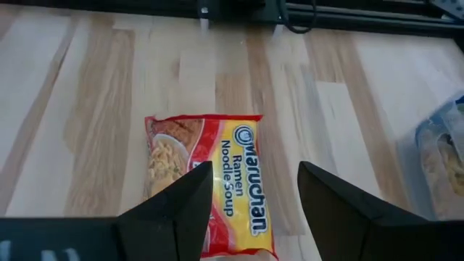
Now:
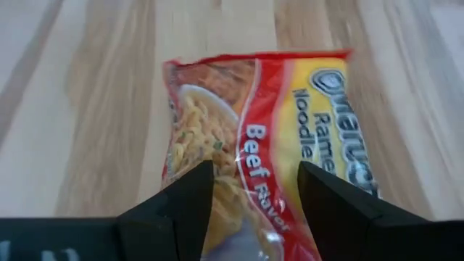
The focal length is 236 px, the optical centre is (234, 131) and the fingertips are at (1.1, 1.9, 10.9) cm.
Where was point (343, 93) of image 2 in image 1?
[251, 144]
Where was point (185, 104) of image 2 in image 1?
[158, 145]
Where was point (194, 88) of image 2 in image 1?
[164, 136]
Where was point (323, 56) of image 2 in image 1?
[243, 118]
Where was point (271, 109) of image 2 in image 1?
[208, 152]
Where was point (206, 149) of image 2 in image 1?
[169, 172]
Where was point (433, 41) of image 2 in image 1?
[314, 105]
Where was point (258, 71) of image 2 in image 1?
[203, 127]
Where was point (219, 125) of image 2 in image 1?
[178, 158]
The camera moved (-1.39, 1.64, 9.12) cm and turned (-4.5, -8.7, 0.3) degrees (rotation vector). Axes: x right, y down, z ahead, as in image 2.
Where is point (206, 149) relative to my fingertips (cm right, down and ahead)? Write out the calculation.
Same point in image 1: (169, 172)
Lens distortion: small
Without the rotation = (169, 172) rotated by (4.5, 8.7, -0.3) degrees = (207, 152)
Shift in y = 152 - 149 = 3 px, too small to triangulate
Depth ≈ 11.5 cm
Right of the camera = (x - centre x) * depth / focal length = (206 - 234) * 11.5 / 236 = -1.4 cm
Down from the camera = (y - centre y) * depth / focal length = (149 - 131) * 11.5 / 236 = 0.9 cm
From the fingertips = (right, down, depth) - fingertips = (-1.4, 0.9, 11.5) - (1.1, 1.9, 10.9) = (-2.5, -1.0, 0.6) cm
Between the fingers? maybe
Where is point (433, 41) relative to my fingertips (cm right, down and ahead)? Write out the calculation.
Same point in image 1: (314, 105)
Lens distortion: small
Without the rotation = (314, 105) rotated by (4.5, 8.7, -0.3) degrees = (358, 83)
Shift in x = 358 - 433 = -75 px
Pixels from centre = 358 - 234 = 124 px
Depth = (focal length * move right - pixels from centre * move ahead) / shift = (236 * (-1.39) - 124 * 9.12) / (-75) = (-328.04 - 1130.88) / (-75) = -1458.92 / (-75) = 19.5 cm
Right of the camera ≈ 16.7 cm
Down from the camera ≈ -7.5 cm
From the fingertips = (right, down, depth) - fingertips = (16.7, -7.5, 19.5) - (1.1, 1.9, 10.9) = (15.6, -9.4, 8.6) cm
Between the fingers? no
